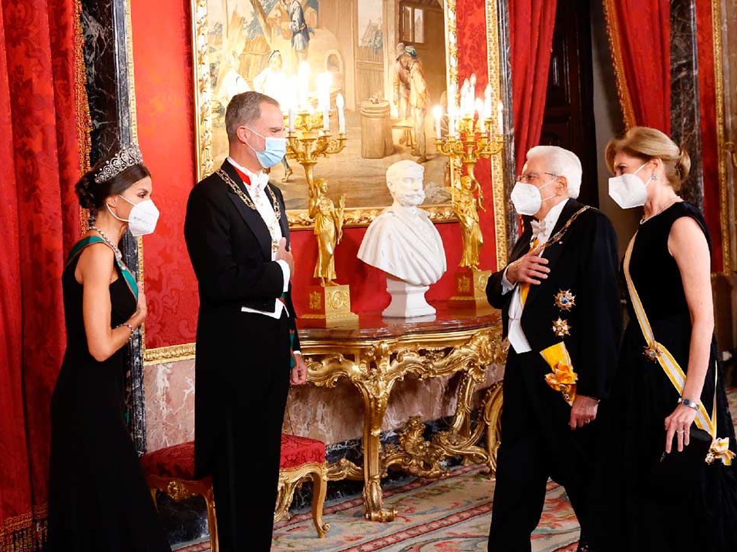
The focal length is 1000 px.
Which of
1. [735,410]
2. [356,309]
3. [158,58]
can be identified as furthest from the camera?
[735,410]

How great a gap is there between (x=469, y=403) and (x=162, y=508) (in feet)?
6.52

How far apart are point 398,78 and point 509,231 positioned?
1.31m

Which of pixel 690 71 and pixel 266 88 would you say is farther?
pixel 690 71

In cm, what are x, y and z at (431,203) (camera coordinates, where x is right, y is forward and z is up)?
(38, 600, 43)

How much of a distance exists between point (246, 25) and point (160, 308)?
1493 mm

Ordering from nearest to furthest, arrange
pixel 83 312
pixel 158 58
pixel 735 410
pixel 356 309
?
pixel 83 312 → pixel 158 58 → pixel 356 309 → pixel 735 410

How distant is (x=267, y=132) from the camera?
368 centimetres

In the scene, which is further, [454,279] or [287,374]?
[454,279]

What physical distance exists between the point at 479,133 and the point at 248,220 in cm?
253

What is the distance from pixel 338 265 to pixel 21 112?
2132 mm

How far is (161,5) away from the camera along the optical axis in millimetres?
4658

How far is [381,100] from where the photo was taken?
569 cm

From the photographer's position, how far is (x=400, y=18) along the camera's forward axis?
582 centimetres

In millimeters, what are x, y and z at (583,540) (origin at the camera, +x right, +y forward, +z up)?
(765, 3558, -939)

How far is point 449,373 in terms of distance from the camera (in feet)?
16.7

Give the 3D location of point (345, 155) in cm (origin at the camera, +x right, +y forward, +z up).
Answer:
(-13, 554, 67)

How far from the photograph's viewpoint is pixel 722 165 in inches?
330

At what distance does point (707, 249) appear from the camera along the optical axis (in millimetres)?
3129

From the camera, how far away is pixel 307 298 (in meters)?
5.20

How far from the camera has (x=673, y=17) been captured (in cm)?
795

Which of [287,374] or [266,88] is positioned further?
[266,88]

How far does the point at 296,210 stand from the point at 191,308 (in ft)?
2.76
